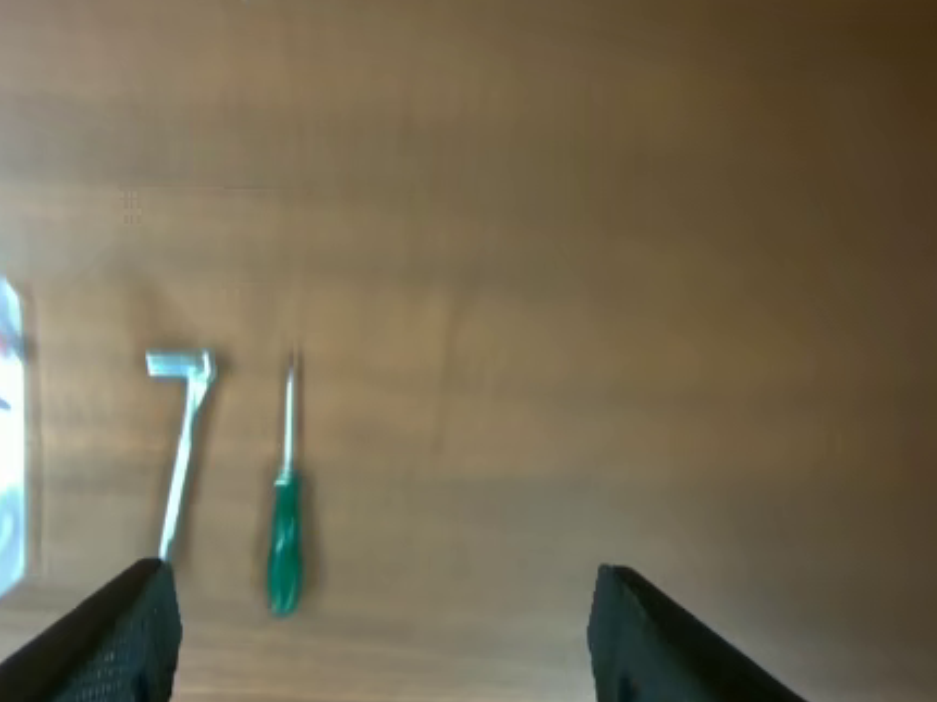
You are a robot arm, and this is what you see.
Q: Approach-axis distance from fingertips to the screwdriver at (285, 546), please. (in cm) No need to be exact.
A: 21 centimetres.
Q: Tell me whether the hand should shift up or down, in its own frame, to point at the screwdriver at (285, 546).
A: Down.
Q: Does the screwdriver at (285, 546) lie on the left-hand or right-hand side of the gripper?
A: Left.
